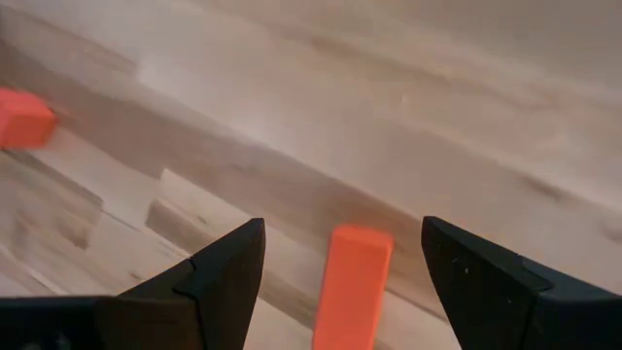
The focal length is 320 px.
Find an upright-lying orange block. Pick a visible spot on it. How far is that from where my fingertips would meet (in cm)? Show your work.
Where the fingertips would meet: pixel (348, 229), depth ≈ 10.9 cm
Upright-lying orange block: pixel (352, 283), depth ≈ 15.0 cm
Ahead = object depth − fingertip depth = 15.0 − 10.9 = 4.1 cm
Right of the fingertips ≈ 0.6 cm
Down from the fingertips ≈ 3.3 cm
Straight-line distance = √(ahead² + right² + down²) = √(4.1² + 0.6² + 3.3²) = 5.3 cm
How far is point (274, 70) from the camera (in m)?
0.190
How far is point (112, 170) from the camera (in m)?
0.226
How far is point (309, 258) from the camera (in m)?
0.187
